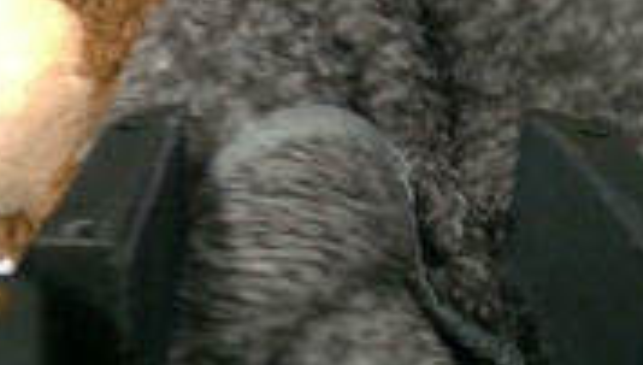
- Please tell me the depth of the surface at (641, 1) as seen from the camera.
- I'd estimate 10.8 centimeters.
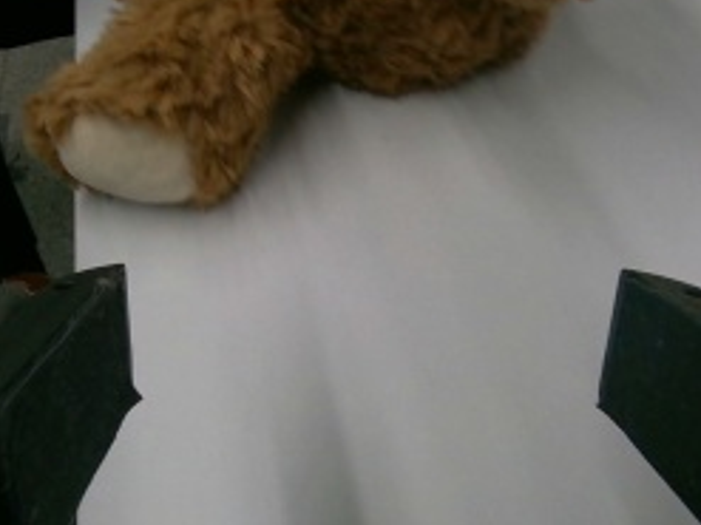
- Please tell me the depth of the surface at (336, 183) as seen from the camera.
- I'd estimate 22.4 centimeters.
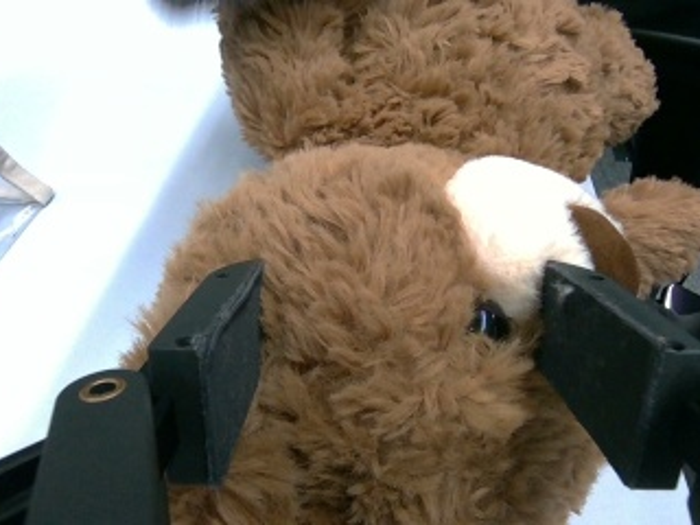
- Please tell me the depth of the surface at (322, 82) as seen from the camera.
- I'd estimate 17.1 centimeters.
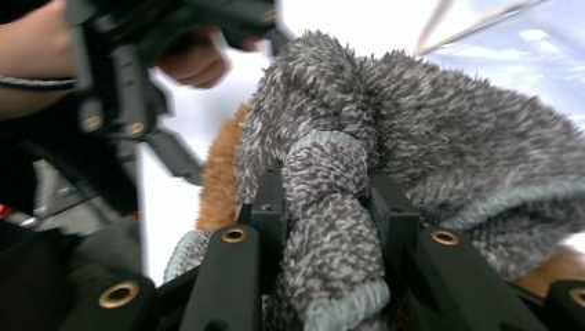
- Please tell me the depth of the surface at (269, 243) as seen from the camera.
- I'd estimate 7.4 centimeters.
